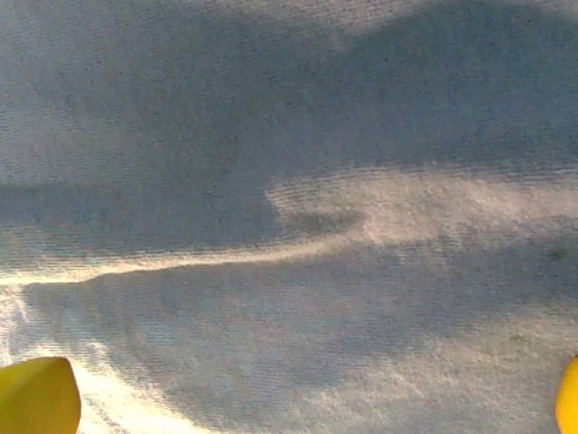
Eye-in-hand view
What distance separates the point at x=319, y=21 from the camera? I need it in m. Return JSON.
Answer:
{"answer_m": 0.080}
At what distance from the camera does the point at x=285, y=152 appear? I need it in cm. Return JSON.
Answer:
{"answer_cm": 9.1}
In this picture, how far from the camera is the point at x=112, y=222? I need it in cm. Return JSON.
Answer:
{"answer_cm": 10.9}
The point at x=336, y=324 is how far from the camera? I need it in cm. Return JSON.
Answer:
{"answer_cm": 10.0}
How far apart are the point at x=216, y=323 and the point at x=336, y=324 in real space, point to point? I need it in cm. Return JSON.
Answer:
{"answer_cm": 2.5}
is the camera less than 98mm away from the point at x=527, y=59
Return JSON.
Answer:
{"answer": true}
